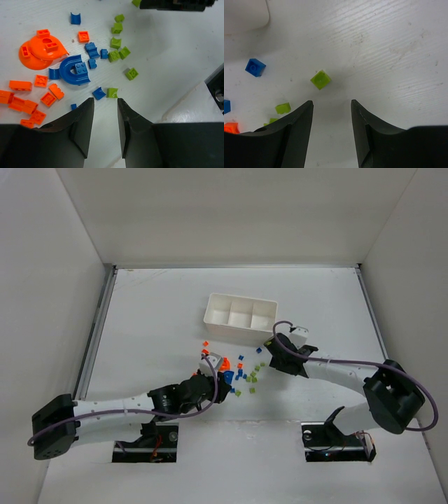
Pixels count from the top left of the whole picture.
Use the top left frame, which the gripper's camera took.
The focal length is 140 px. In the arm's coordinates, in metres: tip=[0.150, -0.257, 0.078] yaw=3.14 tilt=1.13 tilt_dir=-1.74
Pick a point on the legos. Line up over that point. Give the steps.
Legos: pixel (79, 68)
Going straight down, the gripper lands at: (93, 105)
Error right in the picture ≈ -0.027 m
Error up in the picture ≈ 0.053 m
Picture right, in the arm's axes = (cos(yaw), sin(yaw)) = (cos(3.14), sin(3.14)) = (-1.000, 0.002)
Picture up, in the arm's axes = (-sin(yaw), cos(yaw)) = (-0.002, -1.000)
Move = error right · picture right + error up · picture up = -0.027 · (-1.000, 0.002) + 0.053 · (-0.002, -1.000) = (0.027, -0.053) m
Goal = tip + move = (0.150, -0.257) + (0.027, -0.053) = (0.177, -0.310) m
Length of the move = √(0.027² + (-0.053)²) = 0.059 m
Lined up before moving (within 0.02 m)? 0.059 ≥ 0.02, so no
